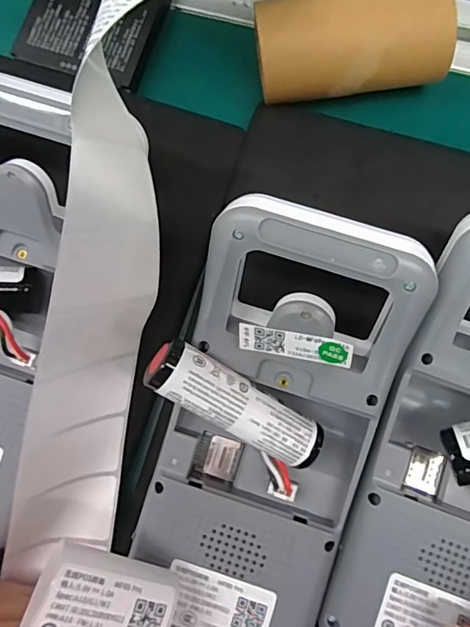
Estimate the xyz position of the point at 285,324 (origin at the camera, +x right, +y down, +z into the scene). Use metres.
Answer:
(0.017, 0.003, 0.154)

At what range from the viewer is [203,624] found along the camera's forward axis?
0.586ft

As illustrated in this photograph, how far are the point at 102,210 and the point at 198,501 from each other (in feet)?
0.357

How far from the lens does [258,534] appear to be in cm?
17.7

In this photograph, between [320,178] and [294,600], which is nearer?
[294,600]

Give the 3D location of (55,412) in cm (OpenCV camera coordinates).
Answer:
(-6.2, 3.3, 17.3)

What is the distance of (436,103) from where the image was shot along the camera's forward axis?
0.679 feet

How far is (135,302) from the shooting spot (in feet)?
0.564

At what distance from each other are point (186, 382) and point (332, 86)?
0.460 ft

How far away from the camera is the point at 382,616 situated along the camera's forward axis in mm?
173

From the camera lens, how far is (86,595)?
6.04 inches

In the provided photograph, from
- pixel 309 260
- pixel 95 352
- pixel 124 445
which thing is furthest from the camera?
pixel 124 445

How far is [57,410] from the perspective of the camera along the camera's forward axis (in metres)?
0.174

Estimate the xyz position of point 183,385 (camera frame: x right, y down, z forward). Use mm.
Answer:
(-16, 22, 156)

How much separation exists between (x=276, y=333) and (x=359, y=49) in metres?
0.124

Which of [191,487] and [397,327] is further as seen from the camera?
[191,487]

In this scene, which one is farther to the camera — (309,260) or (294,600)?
(294,600)

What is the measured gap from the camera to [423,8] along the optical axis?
0.564 ft

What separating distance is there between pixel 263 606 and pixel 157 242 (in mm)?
134

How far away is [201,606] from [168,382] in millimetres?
85

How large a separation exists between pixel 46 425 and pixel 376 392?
116 millimetres

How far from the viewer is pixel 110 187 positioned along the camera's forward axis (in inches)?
5.57

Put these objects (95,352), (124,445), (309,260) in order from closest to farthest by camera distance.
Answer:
(309,260), (95,352), (124,445)
